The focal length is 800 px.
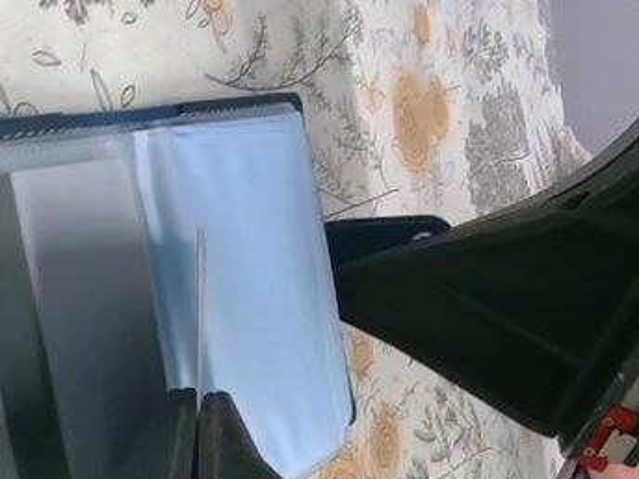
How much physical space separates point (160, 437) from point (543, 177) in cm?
53.1

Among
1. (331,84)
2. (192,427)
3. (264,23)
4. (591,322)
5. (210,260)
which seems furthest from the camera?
(331,84)

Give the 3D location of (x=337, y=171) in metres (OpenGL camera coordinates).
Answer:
(0.005, 0.023, -0.287)

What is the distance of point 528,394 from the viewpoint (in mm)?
238

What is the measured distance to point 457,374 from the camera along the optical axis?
24.2 cm

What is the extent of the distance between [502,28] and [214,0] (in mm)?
349

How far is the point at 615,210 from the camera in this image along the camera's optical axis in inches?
8.74

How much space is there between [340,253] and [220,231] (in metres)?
0.079

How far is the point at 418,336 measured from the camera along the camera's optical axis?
247 millimetres

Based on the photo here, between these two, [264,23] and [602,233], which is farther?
[264,23]

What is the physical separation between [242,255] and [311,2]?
125 mm

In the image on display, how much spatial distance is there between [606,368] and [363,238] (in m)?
0.081

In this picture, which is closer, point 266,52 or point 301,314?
point 301,314

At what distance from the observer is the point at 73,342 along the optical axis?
146mm

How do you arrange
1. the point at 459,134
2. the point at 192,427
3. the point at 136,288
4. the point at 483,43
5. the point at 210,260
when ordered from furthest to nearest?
the point at 483,43 > the point at 459,134 > the point at 210,260 > the point at 136,288 > the point at 192,427

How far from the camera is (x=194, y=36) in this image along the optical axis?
0.705 ft

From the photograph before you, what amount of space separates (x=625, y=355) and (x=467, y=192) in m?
0.219

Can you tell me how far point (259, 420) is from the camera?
0.635ft

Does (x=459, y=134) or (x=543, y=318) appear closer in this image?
(x=543, y=318)

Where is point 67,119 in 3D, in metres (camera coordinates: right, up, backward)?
(-0.054, 0.026, -0.167)

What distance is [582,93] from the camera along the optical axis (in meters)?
0.730

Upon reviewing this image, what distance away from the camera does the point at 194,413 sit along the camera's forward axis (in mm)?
127

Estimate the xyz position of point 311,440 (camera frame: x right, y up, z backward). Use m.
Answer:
(-0.003, -0.053, -0.209)
